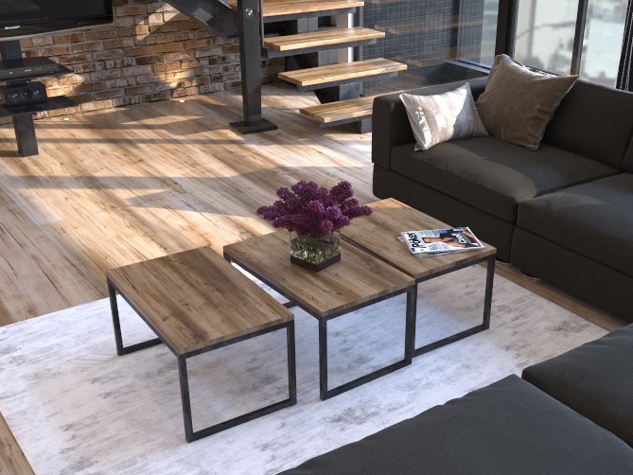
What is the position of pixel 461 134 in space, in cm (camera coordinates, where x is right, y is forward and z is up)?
(74, 430, 52)

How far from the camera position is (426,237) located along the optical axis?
322cm

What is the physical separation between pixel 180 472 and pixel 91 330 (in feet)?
3.26

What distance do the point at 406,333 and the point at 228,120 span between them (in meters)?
3.44

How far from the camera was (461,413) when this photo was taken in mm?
2169

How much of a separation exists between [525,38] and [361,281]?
282 cm

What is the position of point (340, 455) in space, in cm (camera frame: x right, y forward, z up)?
(6, 203, -53)

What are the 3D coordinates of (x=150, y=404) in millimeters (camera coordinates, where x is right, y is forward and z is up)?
(-563, 2851, -569)

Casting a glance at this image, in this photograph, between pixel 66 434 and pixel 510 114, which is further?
pixel 510 114

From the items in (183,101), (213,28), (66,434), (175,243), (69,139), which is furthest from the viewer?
(183,101)

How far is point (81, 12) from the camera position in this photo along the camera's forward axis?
5.14m

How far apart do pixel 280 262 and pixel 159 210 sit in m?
1.63

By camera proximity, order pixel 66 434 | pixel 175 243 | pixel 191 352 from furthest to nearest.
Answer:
1. pixel 175 243
2. pixel 66 434
3. pixel 191 352

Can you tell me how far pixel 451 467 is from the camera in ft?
6.39

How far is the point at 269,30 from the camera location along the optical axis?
6.41 metres

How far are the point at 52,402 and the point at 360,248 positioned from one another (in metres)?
1.24

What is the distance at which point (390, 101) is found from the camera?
4266mm

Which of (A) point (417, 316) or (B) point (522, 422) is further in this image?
(A) point (417, 316)

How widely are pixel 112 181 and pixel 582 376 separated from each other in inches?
131

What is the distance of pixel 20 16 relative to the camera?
4962 millimetres

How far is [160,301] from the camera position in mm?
2795

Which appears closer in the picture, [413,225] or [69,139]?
[413,225]

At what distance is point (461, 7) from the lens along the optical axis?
551cm
